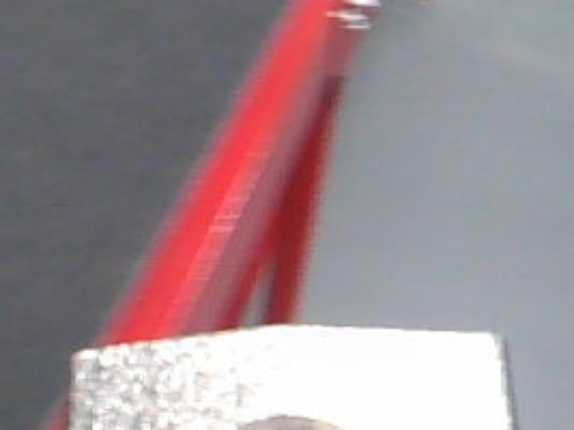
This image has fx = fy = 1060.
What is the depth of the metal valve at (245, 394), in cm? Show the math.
True size: about 4.9 cm
Edges: (69, 402), (507, 384)
Size in pixels = sqrt((507 - 69)^2 + (402 - 384)^2) = 438 px
Depth = focal length * true size / size in pixels = 1060 * 4.9 / 438 = 11.9 cm
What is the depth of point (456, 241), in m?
1.733
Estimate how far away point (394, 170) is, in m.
1.842
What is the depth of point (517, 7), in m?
2.274
